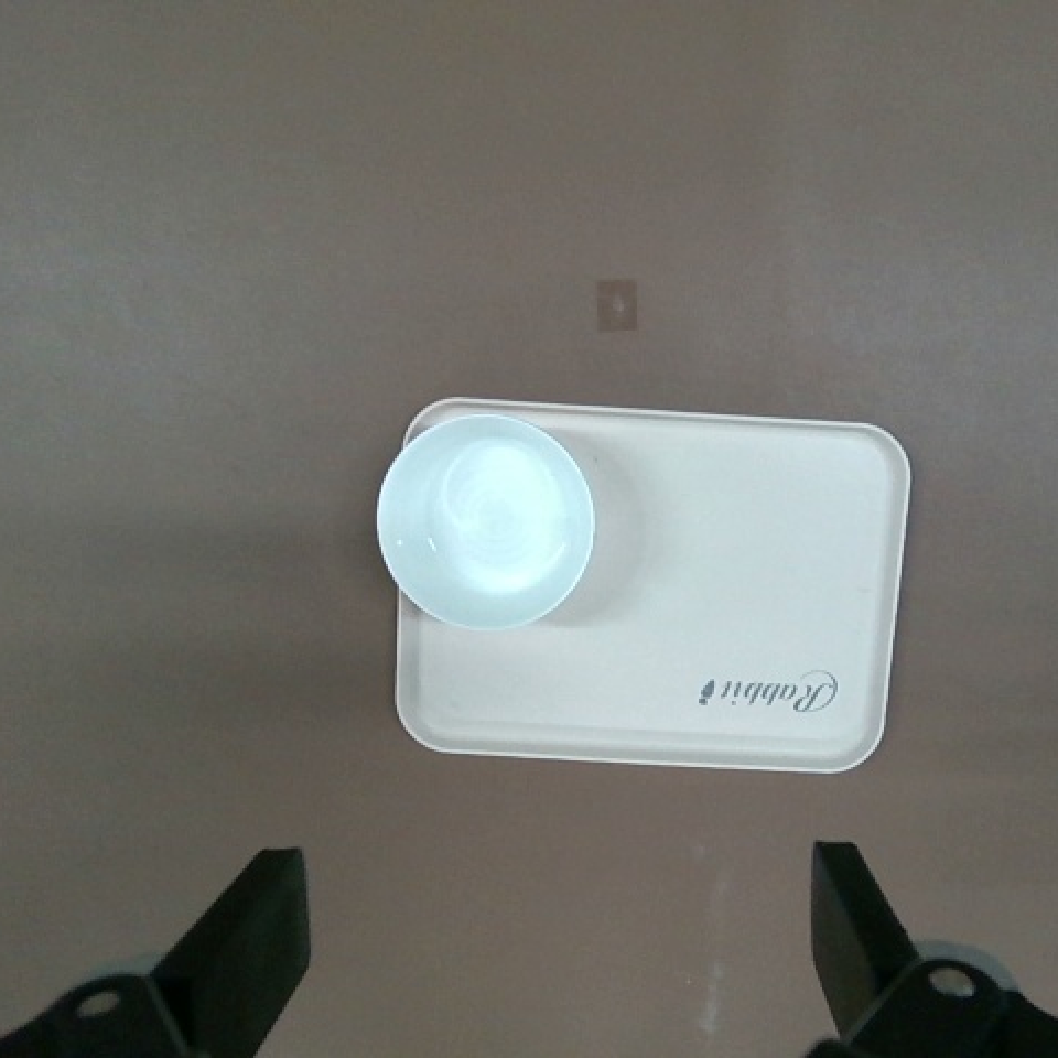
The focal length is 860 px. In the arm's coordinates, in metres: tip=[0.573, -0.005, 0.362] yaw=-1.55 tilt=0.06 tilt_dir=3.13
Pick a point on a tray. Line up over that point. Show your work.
Tray: pixel (721, 638)
Spot straight below the gripper: (602, 554)
Offset right in the image ≈ 0.073 m
Offset up in the image ≈ -0.054 m
Image right, in the arm's axes = (cos(yaw), sin(yaw)) = (cos(-1.55), sin(-1.55)) = (0.021, -1.000)
Image up, in the arm's axes = (-sin(yaw), cos(yaw)) = (1.000, 0.021)
Move = offset right × image right + offset up × image up = 0.073 × (0.021, -1.000) + (-0.054) × (1.000, 0.021) = (-0.052, -0.074) m
Goal = tip + move = (0.573, -0.005) + (-0.052, -0.074) = (0.521, -0.079) m
Distance to move = √((-0.052)² + (-0.074)²) = 0.090 m
Lined up before moving (within 0.02 m)? 0.090 ≥ 0.02, so no
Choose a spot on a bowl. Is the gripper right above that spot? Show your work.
Bowl: pixel (486, 516)
Spot straight below the gripper: (602, 554)
Offset right in the image ≈ -0.068 m
Offset up in the image ≈ 0.027 m
Image right, in the arm's axes = (cos(yaw), sin(yaw)) = (cos(-1.55), sin(-1.55)) = (0.021, -1.000)
Image up, in the arm's axes = (-sin(yaw), cos(yaw)) = (1.000, 0.021)
Move = offset right × image right + offset up × image up = -0.068 × (0.021, -1.000) + 0.027 × (1.000, 0.021) = (0.026, 0.069) m
Goal = tip + move = (0.573, -0.005) + (0.026, 0.069) = (0.599, 0.064) m
Distance to move = √(0.026² + 0.069²) = 0.074 m
Lined up (within 0.02 m)? 0.074 ≥ 0.02, so no
